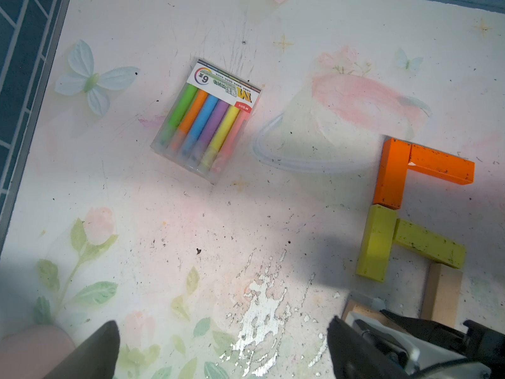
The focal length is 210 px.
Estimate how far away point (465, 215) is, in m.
0.298
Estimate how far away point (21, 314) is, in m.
0.265
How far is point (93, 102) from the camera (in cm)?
30.9
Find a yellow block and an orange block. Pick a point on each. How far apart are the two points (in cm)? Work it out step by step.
Yellow block: at (422, 241), depth ≈ 27.5 cm
Orange block: at (397, 149), depth ≈ 29.3 cm
Offset in the image plane ≈ 11.7 cm
Depth offset = 29.3 - 27.5 = 1.8 cm
Distance = √(offset in the image plane² + depth offset²) = √(11.7² + 1.8²) = 11.8 cm
